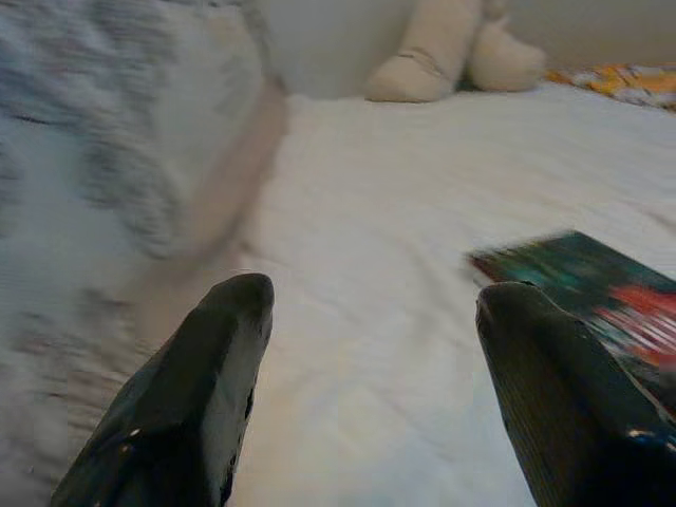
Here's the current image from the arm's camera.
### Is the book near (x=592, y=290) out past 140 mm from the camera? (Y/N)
Y.

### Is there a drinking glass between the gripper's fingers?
No, nothing is there.

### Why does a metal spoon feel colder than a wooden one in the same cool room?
Metal conducts heat away from your hand faster than wood does.

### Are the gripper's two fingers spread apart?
Yes, there is a wide gap between them.

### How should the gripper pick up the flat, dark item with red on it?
Pinch it gently by one edge.

